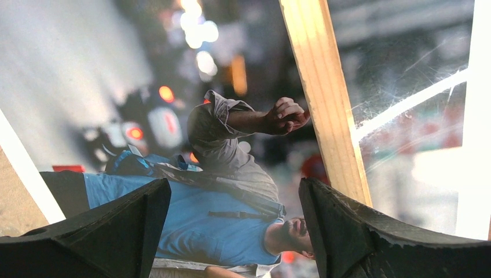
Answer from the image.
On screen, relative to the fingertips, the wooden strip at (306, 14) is higher.
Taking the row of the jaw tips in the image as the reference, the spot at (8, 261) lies below it.
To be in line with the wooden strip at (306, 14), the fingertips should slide 1.4 inches right.
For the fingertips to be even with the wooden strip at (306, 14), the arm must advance 1.7 inches.
